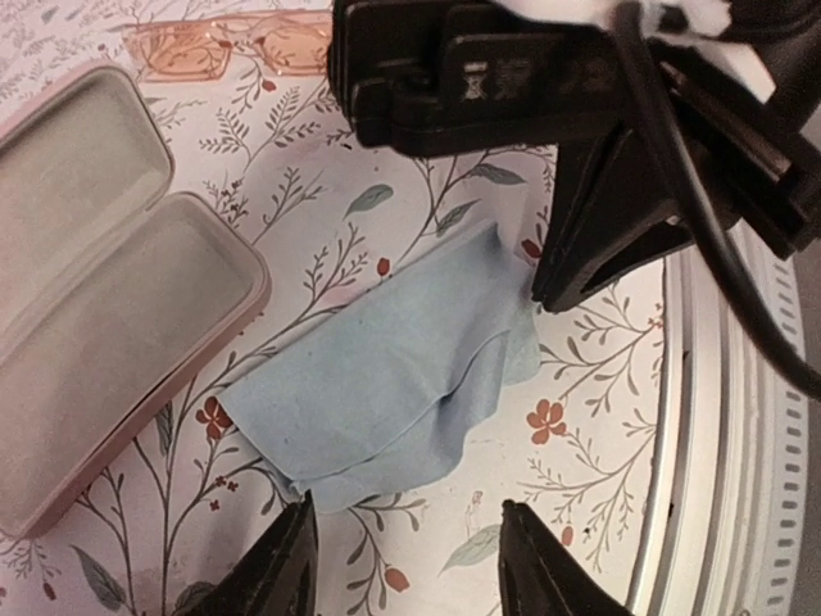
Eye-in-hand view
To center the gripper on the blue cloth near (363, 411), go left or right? Left
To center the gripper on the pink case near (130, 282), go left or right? Left
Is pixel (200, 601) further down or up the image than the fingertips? Down
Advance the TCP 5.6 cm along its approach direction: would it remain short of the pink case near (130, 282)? Yes
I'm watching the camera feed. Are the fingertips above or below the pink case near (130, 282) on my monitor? Below
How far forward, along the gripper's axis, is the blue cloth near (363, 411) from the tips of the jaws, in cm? 6 cm
